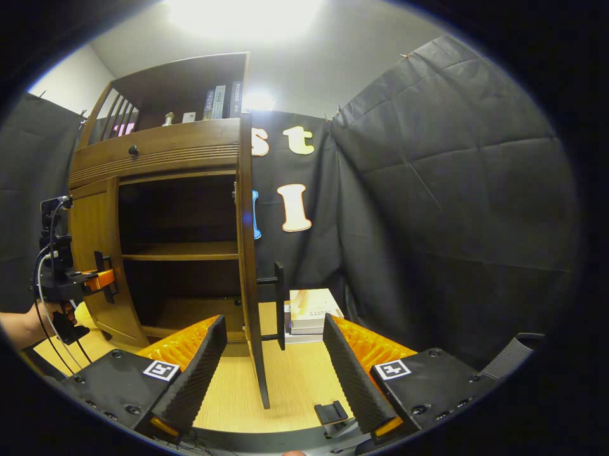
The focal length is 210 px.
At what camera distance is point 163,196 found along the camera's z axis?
68.4 cm

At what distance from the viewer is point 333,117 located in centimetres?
129.1

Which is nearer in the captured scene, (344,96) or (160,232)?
(160,232)

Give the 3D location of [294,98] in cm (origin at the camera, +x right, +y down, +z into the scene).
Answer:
(-3.9, -118.6, 133.9)

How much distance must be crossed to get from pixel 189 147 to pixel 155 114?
0.655m

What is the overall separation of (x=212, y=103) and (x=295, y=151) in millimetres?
799

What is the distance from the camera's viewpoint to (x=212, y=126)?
410 mm

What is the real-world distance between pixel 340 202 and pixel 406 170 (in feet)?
1.794

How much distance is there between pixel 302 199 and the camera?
4.116 feet

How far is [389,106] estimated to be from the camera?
71.5cm

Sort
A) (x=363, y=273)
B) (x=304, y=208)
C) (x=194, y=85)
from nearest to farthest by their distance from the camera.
(x=194, y=85) → (x=363, y=273) → (x=304, y=208)

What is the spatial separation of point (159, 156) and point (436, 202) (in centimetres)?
83.1

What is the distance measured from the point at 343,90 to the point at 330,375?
6.145ft

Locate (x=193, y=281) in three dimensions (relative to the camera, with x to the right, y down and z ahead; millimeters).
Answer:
(-479, 267, 765)

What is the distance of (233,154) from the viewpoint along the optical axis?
42.2 centimetres

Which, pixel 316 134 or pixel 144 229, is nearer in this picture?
pixel 144 229

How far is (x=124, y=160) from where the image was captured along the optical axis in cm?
34.3

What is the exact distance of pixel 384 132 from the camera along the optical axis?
79.9 cm

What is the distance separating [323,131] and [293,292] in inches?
49.87

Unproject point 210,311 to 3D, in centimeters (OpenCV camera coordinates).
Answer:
(-34.3, 35.9, 64.4)

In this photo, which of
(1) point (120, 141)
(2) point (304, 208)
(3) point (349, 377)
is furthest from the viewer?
(2) point (304, 208)

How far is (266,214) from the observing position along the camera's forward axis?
120.1 centimetres

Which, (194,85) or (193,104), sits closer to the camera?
(194,85)
